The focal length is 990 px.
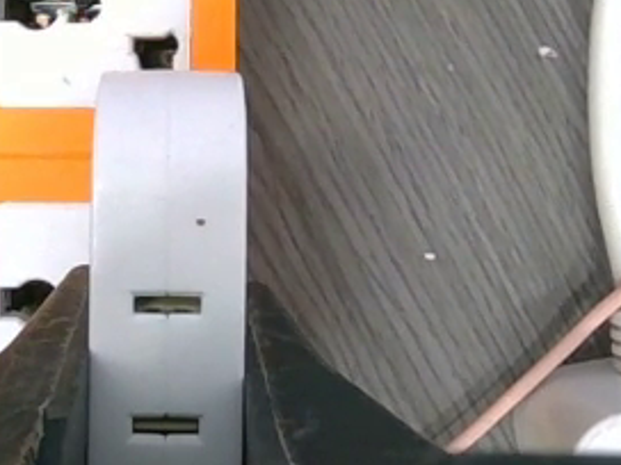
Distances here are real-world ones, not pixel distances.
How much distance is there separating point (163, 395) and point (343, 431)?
3.0cm

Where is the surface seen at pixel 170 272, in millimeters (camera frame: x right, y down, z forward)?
(-17, 5, 114)

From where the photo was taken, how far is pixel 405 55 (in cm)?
19.4

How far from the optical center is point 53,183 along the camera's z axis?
15.8cm

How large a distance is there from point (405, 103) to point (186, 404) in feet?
0.326

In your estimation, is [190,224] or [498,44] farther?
[498,44]

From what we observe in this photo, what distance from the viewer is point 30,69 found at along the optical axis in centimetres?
15.7

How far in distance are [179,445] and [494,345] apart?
0.103m

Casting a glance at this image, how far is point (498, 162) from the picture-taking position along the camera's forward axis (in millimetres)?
198

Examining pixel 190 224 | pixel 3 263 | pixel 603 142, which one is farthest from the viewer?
pixel 603 142

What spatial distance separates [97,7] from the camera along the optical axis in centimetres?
15.8

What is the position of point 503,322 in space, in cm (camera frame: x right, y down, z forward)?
(3.7, 1.7, 20.1)

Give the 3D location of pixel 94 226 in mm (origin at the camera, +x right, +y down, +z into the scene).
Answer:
(-26, -1, 114)

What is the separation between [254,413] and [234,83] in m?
0.042

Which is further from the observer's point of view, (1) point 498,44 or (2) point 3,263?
(1) point 498,44

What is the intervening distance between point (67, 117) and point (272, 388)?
0.076 metres

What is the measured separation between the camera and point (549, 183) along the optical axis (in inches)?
7.83

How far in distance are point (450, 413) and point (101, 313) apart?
10.7cm

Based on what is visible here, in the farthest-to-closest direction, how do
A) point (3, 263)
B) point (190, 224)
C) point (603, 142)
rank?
point (603, 142) > point (3, 263) > point (190, 224)

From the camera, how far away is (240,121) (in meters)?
0.118

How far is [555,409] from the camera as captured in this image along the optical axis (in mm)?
188

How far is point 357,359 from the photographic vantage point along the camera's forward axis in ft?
0.654

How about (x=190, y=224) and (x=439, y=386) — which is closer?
(x=190, y=224)
